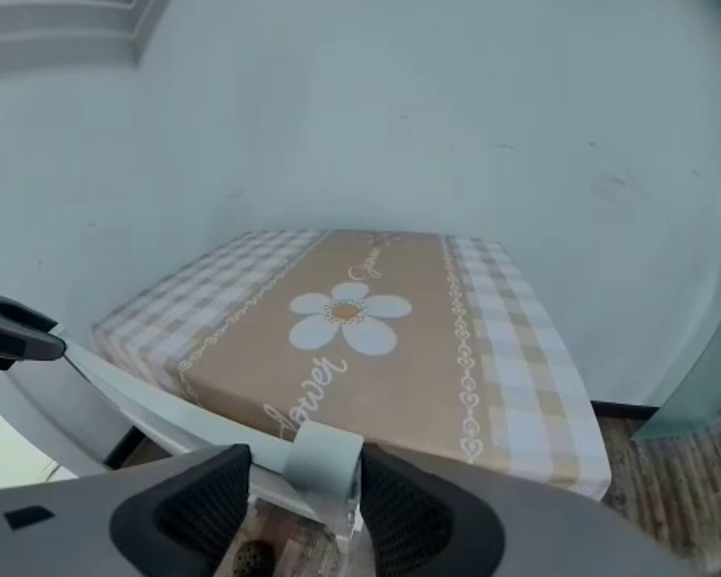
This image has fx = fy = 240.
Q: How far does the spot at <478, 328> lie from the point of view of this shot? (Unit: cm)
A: 31
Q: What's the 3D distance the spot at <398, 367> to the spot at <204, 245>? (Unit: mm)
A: 1034
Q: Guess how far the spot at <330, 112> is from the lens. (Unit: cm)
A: 64
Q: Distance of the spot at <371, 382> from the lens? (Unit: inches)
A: 9
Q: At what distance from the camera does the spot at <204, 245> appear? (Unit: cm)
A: 93
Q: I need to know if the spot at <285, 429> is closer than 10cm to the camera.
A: no
